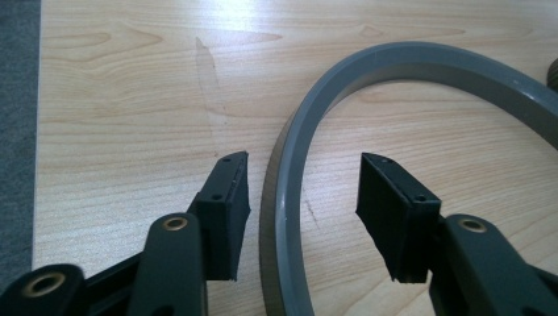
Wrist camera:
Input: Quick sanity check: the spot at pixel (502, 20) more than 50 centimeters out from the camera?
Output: Nope.
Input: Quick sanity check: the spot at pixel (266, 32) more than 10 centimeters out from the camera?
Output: Yep.
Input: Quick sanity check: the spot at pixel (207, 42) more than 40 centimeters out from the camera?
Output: Nope.
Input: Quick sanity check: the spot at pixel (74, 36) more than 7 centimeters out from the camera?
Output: Yep.
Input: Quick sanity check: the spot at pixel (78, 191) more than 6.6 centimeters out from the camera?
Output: Yep.
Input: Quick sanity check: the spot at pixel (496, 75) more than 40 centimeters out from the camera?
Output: Nope.
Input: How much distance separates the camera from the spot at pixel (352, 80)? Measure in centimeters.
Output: 16 centimeters.
